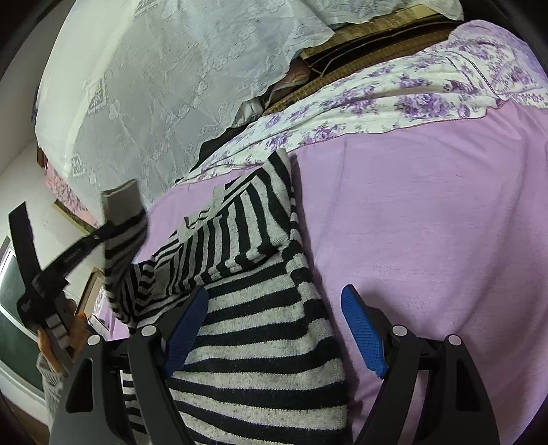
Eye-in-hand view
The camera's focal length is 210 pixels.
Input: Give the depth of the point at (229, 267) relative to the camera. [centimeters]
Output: about 21.7 centimeters
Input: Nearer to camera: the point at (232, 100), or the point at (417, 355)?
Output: the point at (417, 355)
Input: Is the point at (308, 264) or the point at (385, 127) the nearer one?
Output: the point at (308, 264)
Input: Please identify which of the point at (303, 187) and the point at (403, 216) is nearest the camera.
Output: the point at (403, 216)
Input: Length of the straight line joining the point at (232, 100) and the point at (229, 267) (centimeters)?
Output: about 52.8 centimeters
